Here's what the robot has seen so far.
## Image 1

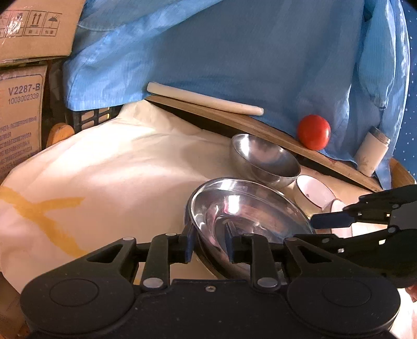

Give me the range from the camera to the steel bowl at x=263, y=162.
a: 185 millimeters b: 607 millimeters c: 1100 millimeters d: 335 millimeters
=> d: 335 millimeters
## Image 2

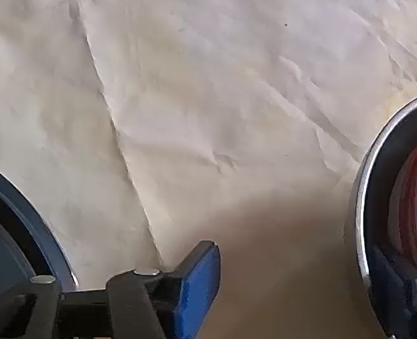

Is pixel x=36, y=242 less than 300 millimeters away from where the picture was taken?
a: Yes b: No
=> a: Yes
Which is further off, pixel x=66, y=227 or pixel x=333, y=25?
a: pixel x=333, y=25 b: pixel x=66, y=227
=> a: pixel x=333, y=25
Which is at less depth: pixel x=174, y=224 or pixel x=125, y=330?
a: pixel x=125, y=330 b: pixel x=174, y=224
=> a: pixel x=125, y=330
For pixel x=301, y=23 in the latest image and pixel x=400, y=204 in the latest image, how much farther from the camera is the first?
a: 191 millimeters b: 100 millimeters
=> b: 100 millimeters
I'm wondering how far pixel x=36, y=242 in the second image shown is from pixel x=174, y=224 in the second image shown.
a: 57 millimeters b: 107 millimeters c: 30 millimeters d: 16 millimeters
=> a: 57 millimeters
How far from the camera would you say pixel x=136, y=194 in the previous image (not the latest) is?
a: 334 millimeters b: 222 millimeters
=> b: 222 millimeters
